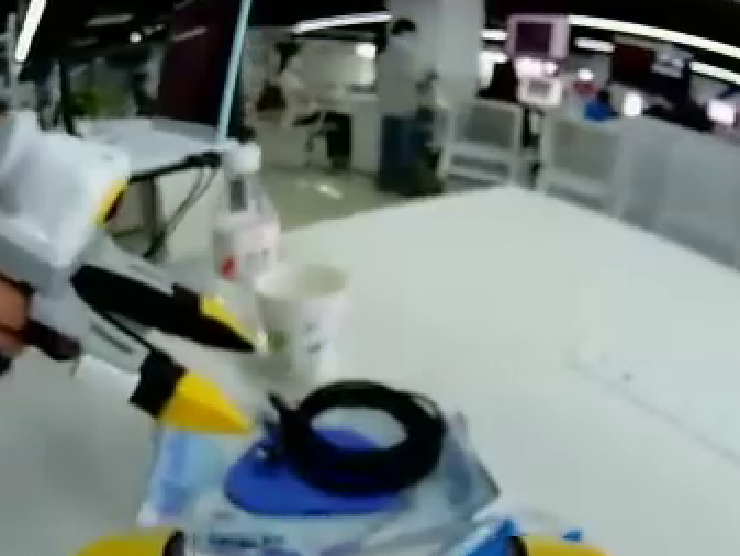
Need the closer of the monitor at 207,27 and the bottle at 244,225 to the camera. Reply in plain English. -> The bottle is closer.
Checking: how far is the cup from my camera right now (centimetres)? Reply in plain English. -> I'd estimate 35.3 centimeters.
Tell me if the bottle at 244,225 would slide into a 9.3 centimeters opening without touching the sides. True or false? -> True.
